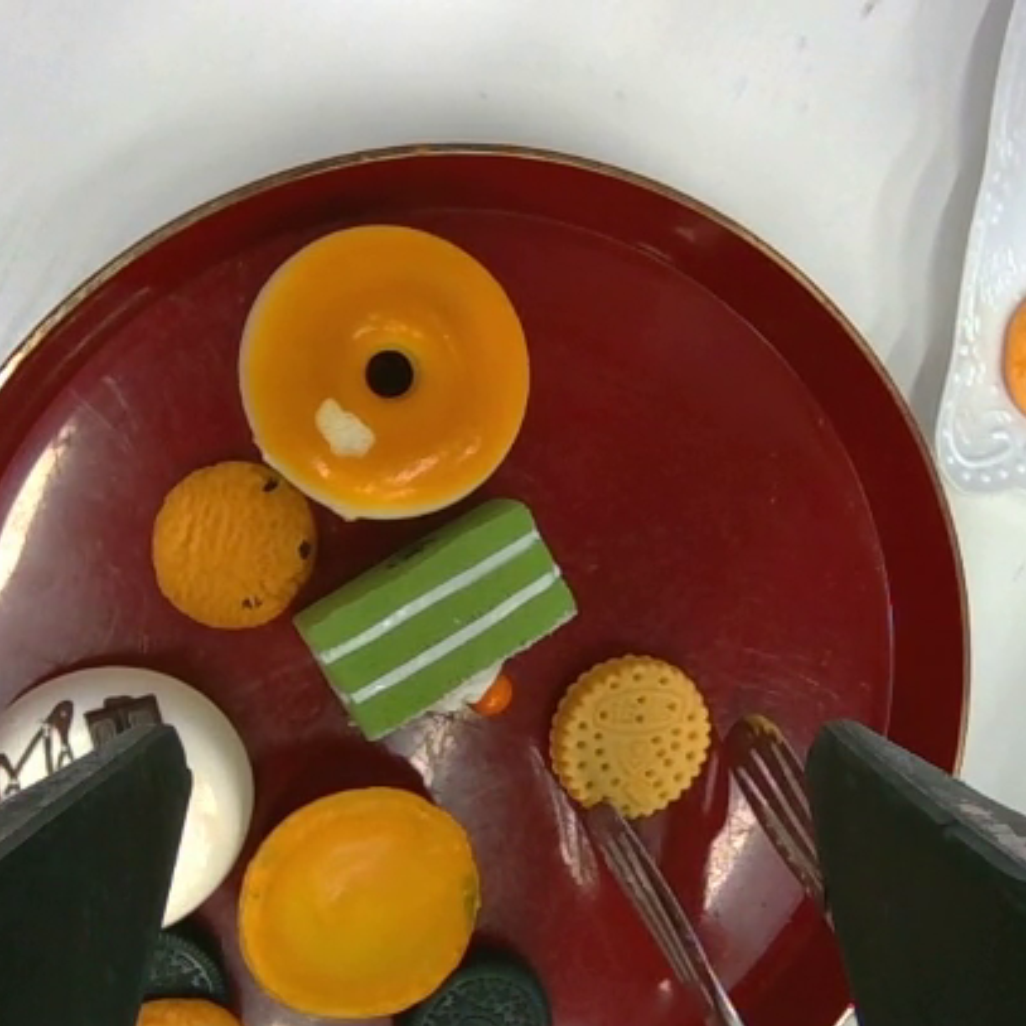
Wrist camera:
If this image loads line by line from the top down, which of the green striped cake at pixel column 414, row 631 or the orange sweet at pixel column 384, row 351 appears on screen first?
[A] the green striped cake
[B] the orange sweet
B
To remove the part of the red tray at pixel column 717, row 467 from the shot by discarding one half, left or right, which half goes?
[A] right
[B] left
A
